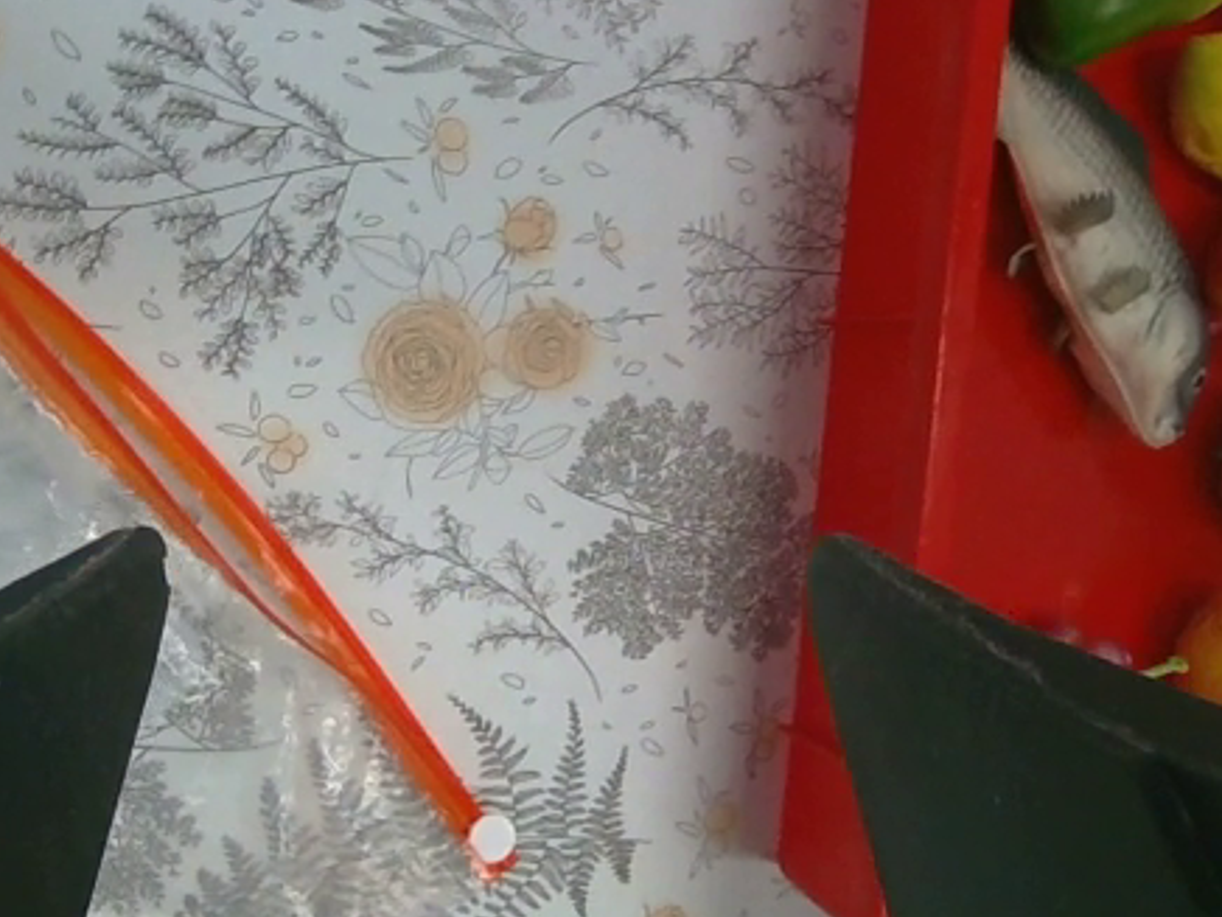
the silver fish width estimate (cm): 4.6
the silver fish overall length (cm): 14.7
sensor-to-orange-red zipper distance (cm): 27.9
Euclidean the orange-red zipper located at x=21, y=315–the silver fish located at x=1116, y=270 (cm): 36.0
